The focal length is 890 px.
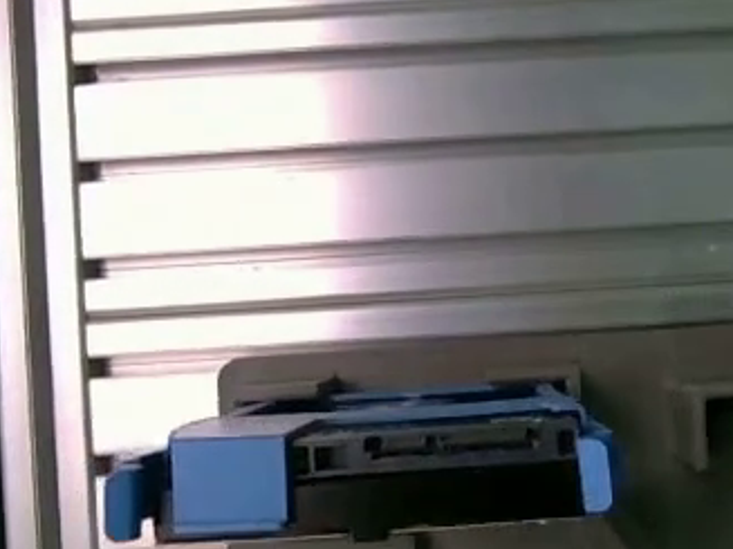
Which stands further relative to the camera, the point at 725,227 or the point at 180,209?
the point at 180,209

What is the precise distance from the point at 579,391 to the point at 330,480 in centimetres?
15.5

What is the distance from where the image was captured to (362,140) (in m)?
0.366

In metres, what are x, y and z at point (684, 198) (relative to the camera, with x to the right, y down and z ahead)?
(0.129, -0.031, 0.348)

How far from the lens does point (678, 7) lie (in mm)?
352

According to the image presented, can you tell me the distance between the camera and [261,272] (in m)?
0.370

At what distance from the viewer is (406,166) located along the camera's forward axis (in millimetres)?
364

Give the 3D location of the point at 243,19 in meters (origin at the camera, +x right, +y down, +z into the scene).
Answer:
(-0.049, -0.104, 0.375)

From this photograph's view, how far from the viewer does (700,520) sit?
13.27 inches

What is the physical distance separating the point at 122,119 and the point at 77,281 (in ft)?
0.224

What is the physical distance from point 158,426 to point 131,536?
173 millimetres

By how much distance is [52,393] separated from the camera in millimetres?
381

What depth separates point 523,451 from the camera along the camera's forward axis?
20.1cm

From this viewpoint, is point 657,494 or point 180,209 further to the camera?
point 180,209

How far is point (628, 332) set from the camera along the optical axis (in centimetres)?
34.4

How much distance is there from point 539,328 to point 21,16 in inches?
9.73

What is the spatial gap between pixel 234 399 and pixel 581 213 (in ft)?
0.518

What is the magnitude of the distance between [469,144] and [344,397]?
11.4cm

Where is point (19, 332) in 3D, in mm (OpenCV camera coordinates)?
(-139, 24, 380)

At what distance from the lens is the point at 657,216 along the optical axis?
13.76 inches
